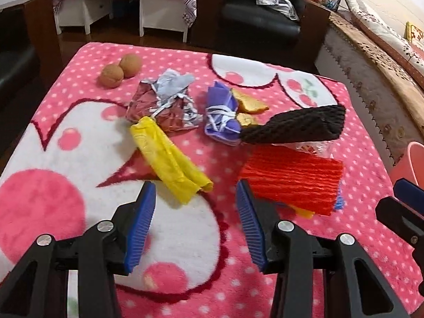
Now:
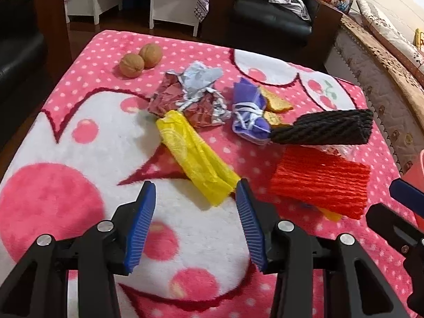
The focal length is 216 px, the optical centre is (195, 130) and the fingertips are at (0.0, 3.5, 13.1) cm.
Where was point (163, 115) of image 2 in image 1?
[137, 121]
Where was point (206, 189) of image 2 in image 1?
[175, 188]
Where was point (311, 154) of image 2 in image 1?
[280, 152]
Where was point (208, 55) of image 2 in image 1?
[186, 61]
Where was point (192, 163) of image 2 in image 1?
[161, 164]
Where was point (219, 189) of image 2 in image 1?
[186, 188]
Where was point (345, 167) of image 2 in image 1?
[315, 164]
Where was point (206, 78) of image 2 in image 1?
[178, 85]
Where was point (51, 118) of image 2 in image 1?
[39, 128]
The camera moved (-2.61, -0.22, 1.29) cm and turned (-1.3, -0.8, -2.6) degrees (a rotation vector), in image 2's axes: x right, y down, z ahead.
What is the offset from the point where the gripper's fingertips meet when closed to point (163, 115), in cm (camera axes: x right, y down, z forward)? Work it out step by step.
Match in image 1: (137, 121)
Lens distortion: too large to triangulate
Depth by eye: about 21.5 cm
Right of the camera = (x - centre x) * depth / focal length = (163 - 195) * 21.5 / 216 = -3.2 cm
Down from the camera = (y - centre y) * depth / focal length = (115 - 130) * 21.5 / 216 = -1.5 cm
Offset = (right, down, depth) - fingertips = (-3.2, -1.5, 21.5) - (0.0, 3.5, 13.1) = (-3.2, -5.0, 8.4) cm
Between the fingers? no
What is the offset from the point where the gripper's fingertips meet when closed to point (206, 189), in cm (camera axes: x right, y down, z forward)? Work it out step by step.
Match in image 1: (175, 188)
Lens distortion: small
Without the rotation = (175, 188) rotated by (1.3, 0.8, 2.6) degrees = (176, 182)
Disparity in x = 176 - 206 = -30 px
Pixels from centre = 176 - 195 = -19 px
Depth = (focal length * move right - pixels from centre * move ahead) / disparity = (216 * (-2.61) - (-19) * 1.29) / (-30) = (-563.76 - (-24.51)) / (-30) = -539.25 / (-30) = 18.0 cm
Right of the camera: about 0.9 cm
Down from the camera: about 5.1 cm
Offset = (right, down, depth) - fingertips = (0.9, 5.1, 18.0) - (0.0, 3.5, 13.1) = (0.9, 1.6, 4.9) cm
Between the fingers? no
